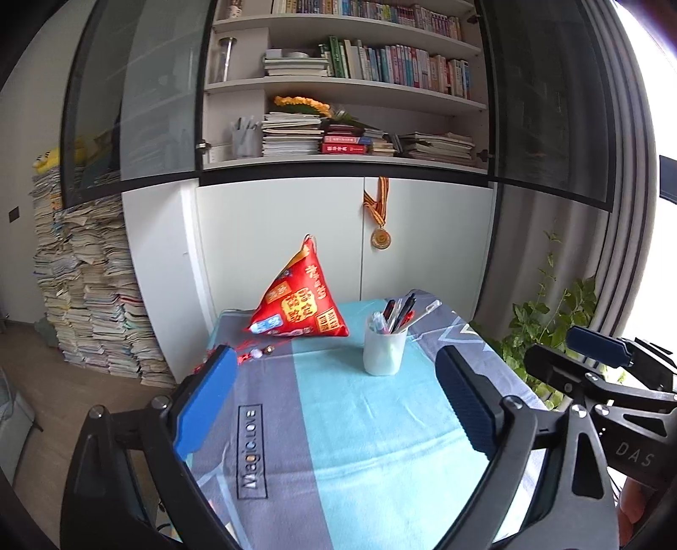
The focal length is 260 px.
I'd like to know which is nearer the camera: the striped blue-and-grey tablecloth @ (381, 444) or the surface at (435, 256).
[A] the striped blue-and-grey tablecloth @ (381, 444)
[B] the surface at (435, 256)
A
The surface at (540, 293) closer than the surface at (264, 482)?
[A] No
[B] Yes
A
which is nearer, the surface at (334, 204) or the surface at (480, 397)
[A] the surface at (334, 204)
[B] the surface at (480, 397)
B
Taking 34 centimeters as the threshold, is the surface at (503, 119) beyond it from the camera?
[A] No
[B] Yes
B
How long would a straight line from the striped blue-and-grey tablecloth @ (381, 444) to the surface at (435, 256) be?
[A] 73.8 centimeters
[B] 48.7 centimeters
A
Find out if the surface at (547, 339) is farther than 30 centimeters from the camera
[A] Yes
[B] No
A
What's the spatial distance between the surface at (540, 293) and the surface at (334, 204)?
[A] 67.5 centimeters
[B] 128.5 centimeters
A
